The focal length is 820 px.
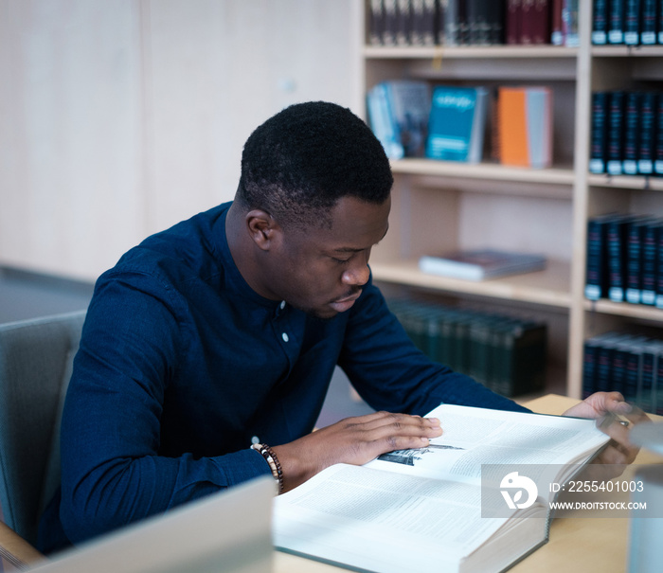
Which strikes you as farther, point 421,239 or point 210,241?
point 421,239

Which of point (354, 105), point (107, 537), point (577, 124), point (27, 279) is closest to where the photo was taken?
point (107, 537)

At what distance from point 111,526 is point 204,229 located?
470 mm

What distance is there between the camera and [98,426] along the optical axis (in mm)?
952

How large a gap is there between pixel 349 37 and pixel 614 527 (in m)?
2.78

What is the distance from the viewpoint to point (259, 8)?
3646 mm

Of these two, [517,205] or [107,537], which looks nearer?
[107,537]

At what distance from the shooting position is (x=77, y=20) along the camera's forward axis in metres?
4.39

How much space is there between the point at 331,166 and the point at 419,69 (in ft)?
7.46

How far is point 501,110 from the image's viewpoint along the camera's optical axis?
9.32 ft

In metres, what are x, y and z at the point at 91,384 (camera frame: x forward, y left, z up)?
(0.98, 0.29, -0.12)

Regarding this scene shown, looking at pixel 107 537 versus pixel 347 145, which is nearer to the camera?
pixel 107 537

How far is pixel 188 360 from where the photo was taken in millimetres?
1121

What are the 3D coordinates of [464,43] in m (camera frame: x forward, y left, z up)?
(2.81, -0.46, 0.84)

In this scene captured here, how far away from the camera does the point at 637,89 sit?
107 inches

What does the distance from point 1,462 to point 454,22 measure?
2.19 meters

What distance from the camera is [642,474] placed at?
66cm

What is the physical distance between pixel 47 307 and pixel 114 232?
535 millimetres

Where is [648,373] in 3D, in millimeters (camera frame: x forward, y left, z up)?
(2576, -996, -274)

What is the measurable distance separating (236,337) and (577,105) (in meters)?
1.75

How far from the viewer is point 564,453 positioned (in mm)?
937

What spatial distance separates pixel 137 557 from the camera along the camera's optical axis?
1.43 ft

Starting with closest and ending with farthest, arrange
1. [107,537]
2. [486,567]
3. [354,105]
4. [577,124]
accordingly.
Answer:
[107,537]
[486,567]
[577,124]
[354,105]
